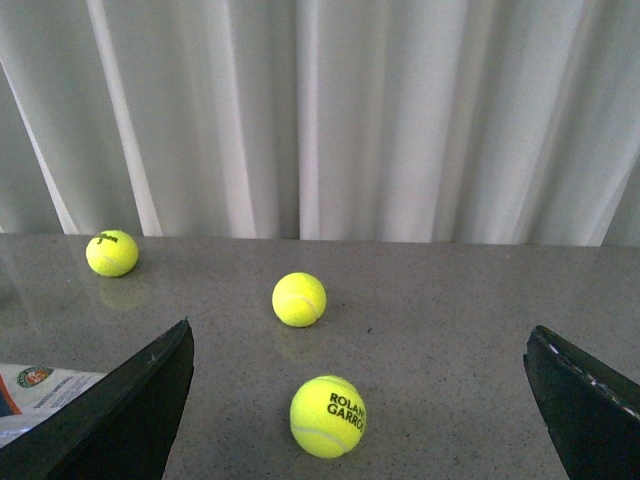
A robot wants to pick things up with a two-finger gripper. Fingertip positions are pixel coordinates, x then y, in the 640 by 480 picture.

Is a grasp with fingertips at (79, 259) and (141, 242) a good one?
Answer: Yes

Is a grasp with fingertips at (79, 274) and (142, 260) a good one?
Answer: No

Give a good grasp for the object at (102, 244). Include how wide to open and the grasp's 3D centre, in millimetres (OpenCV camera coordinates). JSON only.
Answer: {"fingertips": [[82, 260], [142, 249]], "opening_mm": 82, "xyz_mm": [-308, 15, 588]}

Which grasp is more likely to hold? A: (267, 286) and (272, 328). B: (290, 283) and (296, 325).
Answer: B

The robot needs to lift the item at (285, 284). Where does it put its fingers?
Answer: [[265, 307], [332, 297]]

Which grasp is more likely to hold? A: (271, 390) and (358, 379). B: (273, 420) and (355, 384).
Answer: B

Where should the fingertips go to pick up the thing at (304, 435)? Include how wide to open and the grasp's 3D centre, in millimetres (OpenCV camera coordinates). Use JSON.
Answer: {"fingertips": [[278, 417], [377, 422]], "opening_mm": 88, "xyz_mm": [6, 157, 354]}

